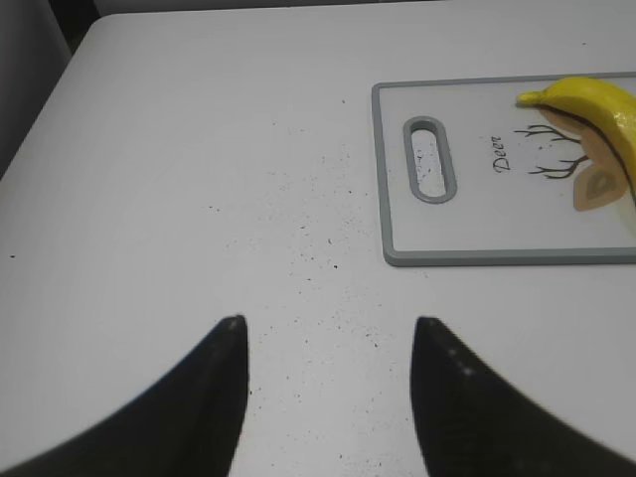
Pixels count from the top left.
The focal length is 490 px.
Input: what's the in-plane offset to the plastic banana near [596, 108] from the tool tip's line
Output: Right by 24.6 centimetres, then up by 1.4 centimetres.
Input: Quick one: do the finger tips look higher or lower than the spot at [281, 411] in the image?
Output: Higher.
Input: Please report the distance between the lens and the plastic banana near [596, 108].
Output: 44.9 centimetres.
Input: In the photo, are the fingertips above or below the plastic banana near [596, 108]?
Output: Below.
